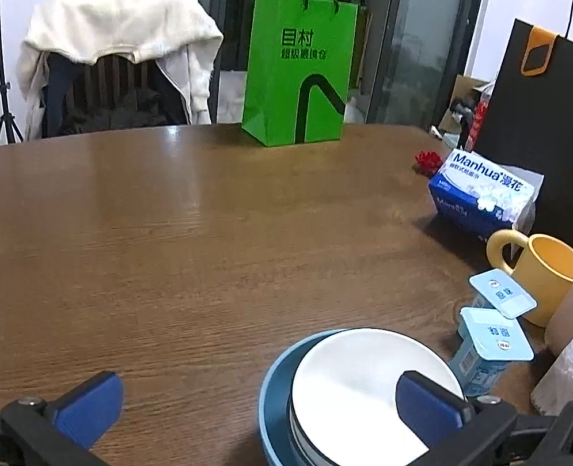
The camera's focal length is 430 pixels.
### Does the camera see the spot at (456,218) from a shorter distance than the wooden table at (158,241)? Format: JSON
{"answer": false}

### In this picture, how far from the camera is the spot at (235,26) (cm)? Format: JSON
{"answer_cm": 341.9}

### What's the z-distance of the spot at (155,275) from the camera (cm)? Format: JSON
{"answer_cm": 43.0}

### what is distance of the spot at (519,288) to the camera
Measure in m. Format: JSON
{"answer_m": 0.393}

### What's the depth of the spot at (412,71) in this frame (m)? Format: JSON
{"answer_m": 2.580}

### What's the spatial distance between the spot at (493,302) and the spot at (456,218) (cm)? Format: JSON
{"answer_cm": 23.7}

